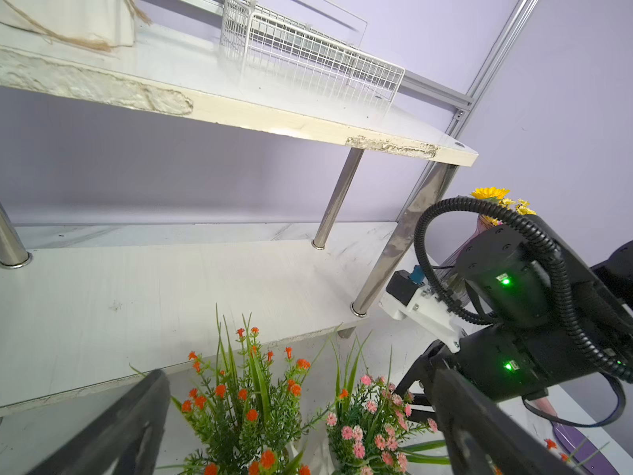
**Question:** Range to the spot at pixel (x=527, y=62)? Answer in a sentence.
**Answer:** It's about 66.3 cm away.

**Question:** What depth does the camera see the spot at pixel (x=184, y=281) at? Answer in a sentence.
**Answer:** It's roughly 39.0 cm from the lens.

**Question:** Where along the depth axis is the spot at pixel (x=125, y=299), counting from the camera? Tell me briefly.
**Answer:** Roughly 33.8 cm from the viewpoint.

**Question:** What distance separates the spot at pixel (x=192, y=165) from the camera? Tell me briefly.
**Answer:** Estimated at 53.8 cm.

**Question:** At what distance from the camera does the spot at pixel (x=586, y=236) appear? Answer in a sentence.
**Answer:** It's about 59.8 cm away.

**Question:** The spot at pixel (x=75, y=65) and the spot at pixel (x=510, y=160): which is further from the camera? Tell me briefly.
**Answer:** Farther: the spot at pixel (x=510, y=160)

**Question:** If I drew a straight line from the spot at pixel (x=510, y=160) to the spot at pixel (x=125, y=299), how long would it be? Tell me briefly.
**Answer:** Best guess: 87.7 cm.

